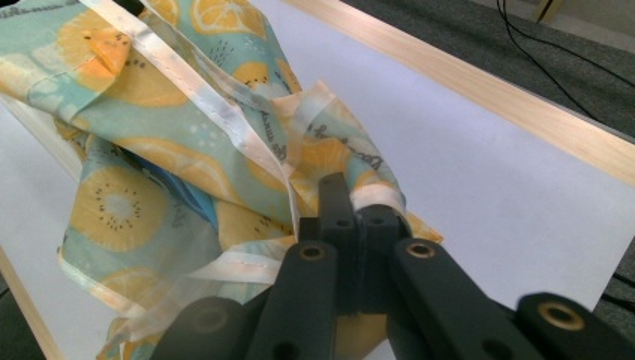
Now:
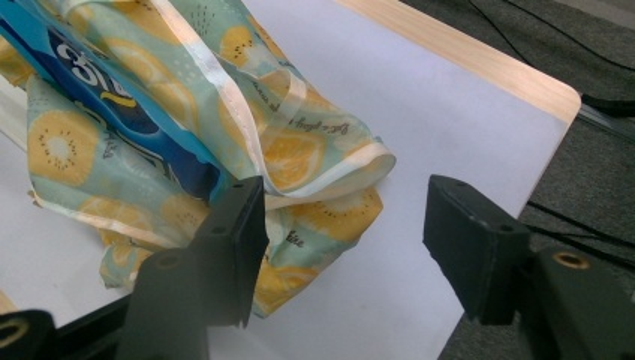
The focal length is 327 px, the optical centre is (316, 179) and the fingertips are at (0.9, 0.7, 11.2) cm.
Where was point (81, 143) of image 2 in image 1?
[149, 206]
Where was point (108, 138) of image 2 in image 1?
[177, 205]
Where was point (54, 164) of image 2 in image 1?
[107, 222]
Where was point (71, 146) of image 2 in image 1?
[135, 207]
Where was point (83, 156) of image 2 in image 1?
[147, 220]
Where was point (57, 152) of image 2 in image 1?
[115, 210]
